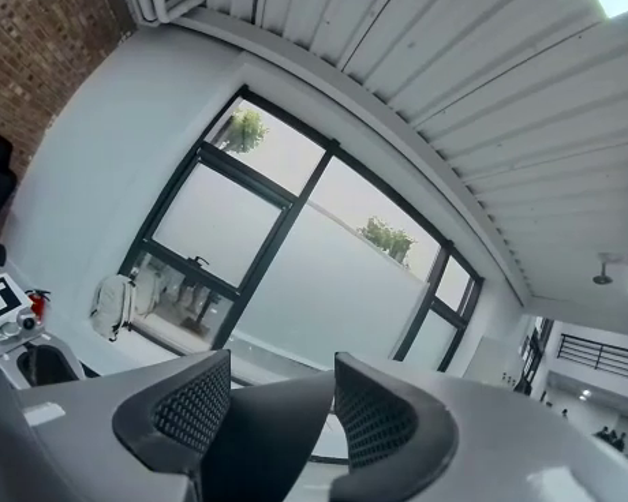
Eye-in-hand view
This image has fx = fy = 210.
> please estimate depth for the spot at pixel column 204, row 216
~1.38 m
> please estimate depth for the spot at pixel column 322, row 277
~1.73 m
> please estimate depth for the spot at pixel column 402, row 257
~2.05 m
